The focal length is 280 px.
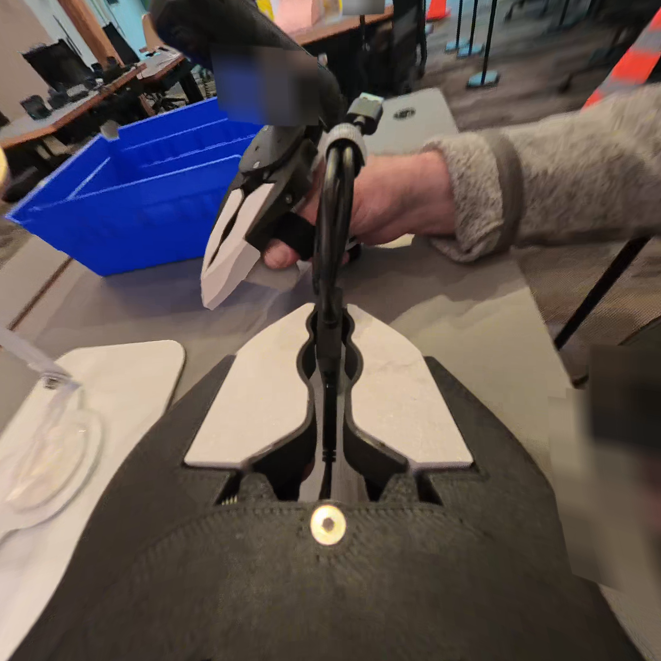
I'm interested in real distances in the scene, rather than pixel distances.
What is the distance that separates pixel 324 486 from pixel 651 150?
0.32 meters

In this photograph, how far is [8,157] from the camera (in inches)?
74.61

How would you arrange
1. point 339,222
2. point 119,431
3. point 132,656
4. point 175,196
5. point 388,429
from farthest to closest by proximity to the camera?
point 175,196, point 119,431, point 339,222, point 388,429, point 132,656

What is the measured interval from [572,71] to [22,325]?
11.585 ft

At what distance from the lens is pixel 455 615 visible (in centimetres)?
4.0

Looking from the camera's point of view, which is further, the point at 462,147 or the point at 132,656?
the point at 462,147

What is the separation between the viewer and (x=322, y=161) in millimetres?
206

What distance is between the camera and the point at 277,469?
0.225 feet

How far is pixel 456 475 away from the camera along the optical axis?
0.06 meters

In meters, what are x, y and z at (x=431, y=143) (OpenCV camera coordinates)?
(0.078, -0.144, 0.215)

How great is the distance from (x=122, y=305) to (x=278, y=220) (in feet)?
0.88

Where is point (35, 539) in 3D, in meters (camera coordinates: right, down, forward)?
(-0.207, 0.146, 0.197)

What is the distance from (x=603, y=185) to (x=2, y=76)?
7874 mm

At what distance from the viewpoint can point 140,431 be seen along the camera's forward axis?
22.6cm

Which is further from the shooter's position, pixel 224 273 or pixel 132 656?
pixel 224 273

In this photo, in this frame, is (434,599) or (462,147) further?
(462,147)

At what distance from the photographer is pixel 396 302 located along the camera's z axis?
24.1 cm

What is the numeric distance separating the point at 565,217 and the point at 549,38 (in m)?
4.07

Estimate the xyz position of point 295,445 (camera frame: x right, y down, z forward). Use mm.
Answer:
(-9, 28, 69)

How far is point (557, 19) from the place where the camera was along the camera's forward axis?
287.1cm

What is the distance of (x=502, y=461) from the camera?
2.49 inches

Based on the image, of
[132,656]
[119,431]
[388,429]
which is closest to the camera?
[132,656]

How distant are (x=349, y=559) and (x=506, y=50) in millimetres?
4222
